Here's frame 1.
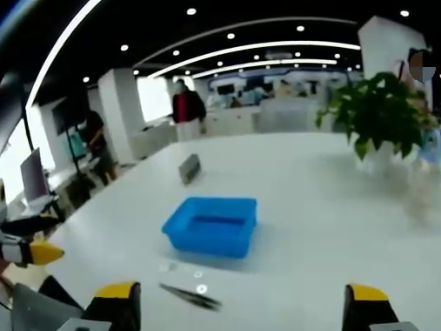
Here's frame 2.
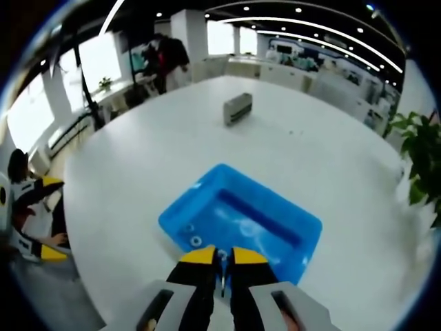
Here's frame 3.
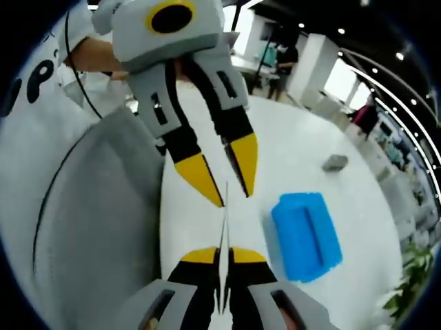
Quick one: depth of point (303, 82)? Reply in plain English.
Close to 288 cm.
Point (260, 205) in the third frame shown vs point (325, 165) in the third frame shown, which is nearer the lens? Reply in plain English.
It's point (260, 205) in the third frame shown.
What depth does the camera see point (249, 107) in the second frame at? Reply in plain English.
Its depth is about 40 cm.
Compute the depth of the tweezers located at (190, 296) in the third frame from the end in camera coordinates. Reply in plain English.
Its depth is about 23 cm.
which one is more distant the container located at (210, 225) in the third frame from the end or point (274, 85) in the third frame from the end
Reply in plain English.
Point (274, 85) in the third frame from the end is further.
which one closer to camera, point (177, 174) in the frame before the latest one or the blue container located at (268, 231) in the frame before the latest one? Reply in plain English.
The blue container located at (268, 231) in the frame before the latest one, I think.
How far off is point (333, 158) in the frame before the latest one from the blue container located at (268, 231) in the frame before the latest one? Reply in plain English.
It's about 27 cm.
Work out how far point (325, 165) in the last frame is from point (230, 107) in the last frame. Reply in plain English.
Straight line: 48 cm.
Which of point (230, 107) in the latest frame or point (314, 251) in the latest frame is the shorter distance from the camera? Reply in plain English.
The nearer one is point (230, 107) in the latest frame.
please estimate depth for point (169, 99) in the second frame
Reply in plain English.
Somewhere near 59 cm.
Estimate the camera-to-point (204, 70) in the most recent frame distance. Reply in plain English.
Around 8 cm.
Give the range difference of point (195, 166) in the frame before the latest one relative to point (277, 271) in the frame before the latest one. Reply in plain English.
13 cm behind.
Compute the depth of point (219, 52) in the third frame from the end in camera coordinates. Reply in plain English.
Close to 428 cm.
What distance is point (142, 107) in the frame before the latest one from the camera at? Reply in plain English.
The depth is 56 cm.
